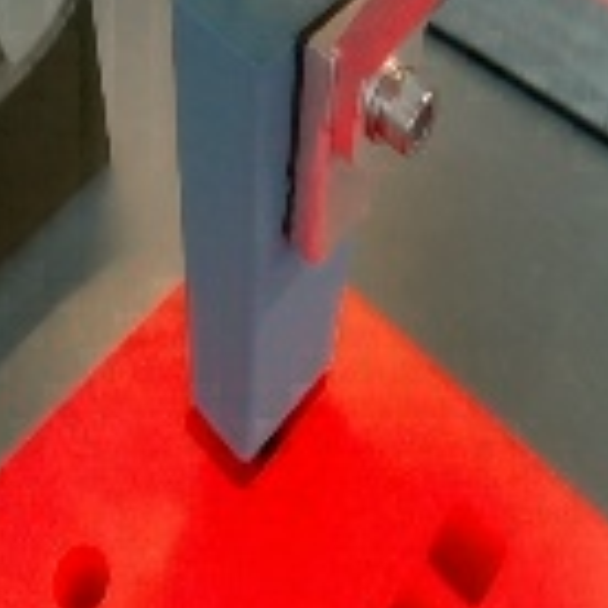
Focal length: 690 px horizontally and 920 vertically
From this vantage point, how far off is the point at (107, 178)? Tell me briefly.
=> The point at (107, 178) sits 32.2 centimeters from the camera.
From this vantage point, how far off is the point at (182, 544)? Tell me briefly.
=> The point at (182, 544) sits 18.8 centimeters from the camera.
From this vantage point, how far off is the point at (442, 447)? Tell me briefly.
=> The point at (442, 447) sits 21.1 centimeters from the camera.
From this vantage point, how far off is the point at (28, 112)? Tell me briefly.
=> The point at (28, 112) sits 27.1 centimeters from the camera.
From this vantage point, how far off is the point at (517, 323)? Tell me briefly.
=> The point at (517, 323) sits 30.2 centimeters from the camera.
From this vantage point, how far off is the point at (451, 112)? Tell me briefly.
=> The point at (451, 112) sits 36.5 centimeters from the camera.
i need the depth for the point at (478, 394)
Use a full sentence.
=> From the viewpoint of this photo, the point at (478, 394) is 28.3 centimeters away.
Compute the norm of the vector from the point at (451, 112) to the point at (28, 112). Use a full sentence.
=> As the crow flies, the point at (451, 112) to the point at (28, 112) is 21.0 centimeters.
